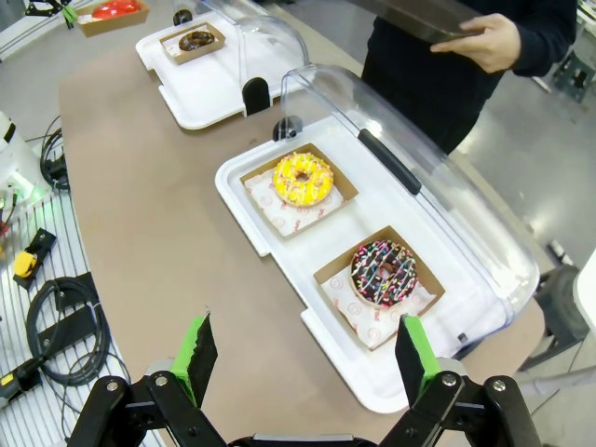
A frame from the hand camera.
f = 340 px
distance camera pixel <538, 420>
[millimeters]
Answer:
approximately 1095 mm
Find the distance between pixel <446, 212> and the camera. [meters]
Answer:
approximately 0.312 m
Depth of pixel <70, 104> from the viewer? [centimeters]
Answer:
approximately 67.3 cm
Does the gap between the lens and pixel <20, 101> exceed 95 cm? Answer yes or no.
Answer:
yes
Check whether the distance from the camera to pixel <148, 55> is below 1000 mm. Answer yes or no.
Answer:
yes
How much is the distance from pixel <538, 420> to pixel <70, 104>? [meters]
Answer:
approximately 2.120 m
